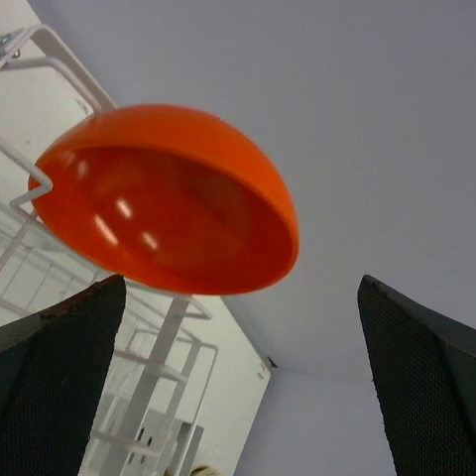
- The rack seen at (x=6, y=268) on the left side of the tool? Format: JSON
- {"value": true}
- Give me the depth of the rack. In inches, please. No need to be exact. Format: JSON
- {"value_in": 15}
